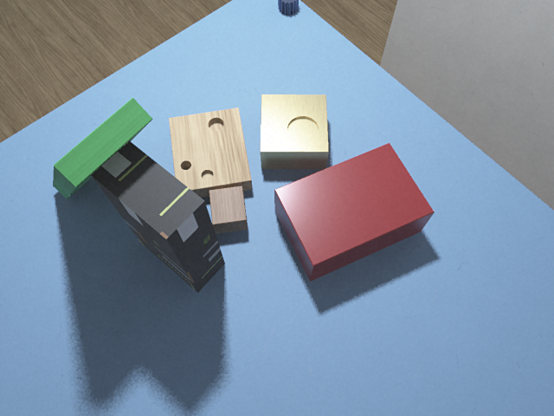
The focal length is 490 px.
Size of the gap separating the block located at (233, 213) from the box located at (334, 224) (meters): 0.03
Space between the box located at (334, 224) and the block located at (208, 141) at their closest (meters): 0.04
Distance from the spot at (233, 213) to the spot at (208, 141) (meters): 0.10
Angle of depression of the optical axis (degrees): 65
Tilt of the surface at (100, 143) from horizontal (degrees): 34
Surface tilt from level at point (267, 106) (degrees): 0
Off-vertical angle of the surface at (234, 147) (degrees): 90
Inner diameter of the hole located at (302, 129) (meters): 0.03
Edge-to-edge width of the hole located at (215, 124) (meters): 0.02
